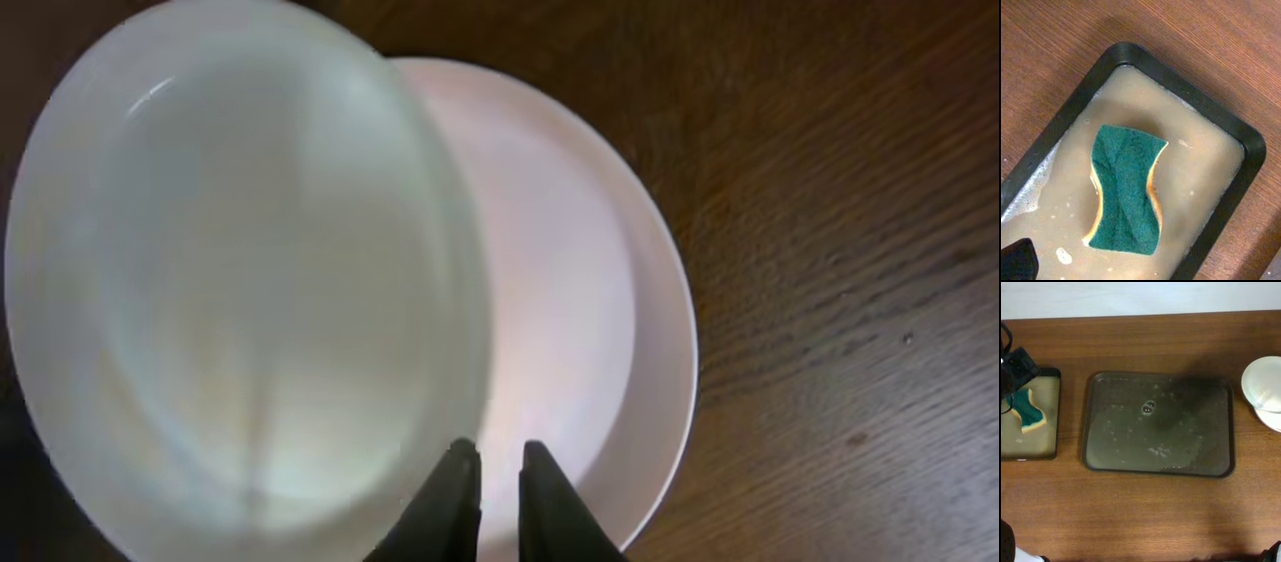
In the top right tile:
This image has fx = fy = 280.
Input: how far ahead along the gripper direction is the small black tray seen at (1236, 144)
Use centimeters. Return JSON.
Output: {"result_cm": 21.3}
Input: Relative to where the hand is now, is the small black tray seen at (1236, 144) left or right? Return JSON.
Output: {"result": "right"}
